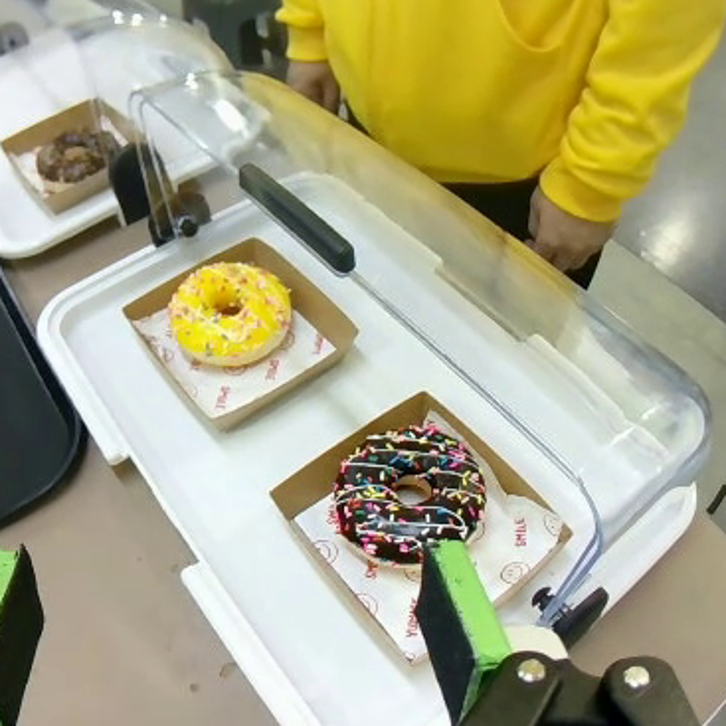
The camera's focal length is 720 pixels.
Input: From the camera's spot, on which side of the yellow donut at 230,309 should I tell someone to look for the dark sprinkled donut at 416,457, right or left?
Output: right
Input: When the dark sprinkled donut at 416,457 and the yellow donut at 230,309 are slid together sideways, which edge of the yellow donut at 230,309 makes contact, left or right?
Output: right
